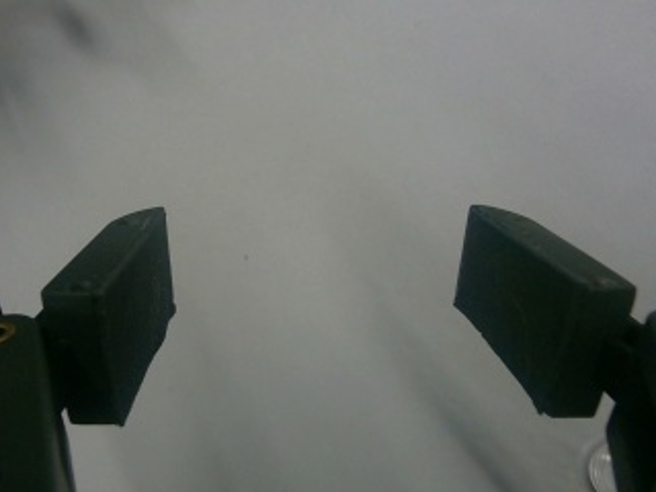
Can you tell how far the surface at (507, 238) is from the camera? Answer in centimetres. Roughly 9.3 cm.
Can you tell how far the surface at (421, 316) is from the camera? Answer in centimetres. Roughly 16.6 cm.
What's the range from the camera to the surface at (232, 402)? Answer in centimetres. Roughly 16.7 cm.
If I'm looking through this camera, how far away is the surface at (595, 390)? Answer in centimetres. Roughly 8.1 cm.
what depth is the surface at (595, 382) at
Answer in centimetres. Roughly 8.0 cm.
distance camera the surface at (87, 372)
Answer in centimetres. Roughly 6.9 cm.
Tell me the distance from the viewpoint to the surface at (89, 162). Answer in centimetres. Roughly 23.0 cm.
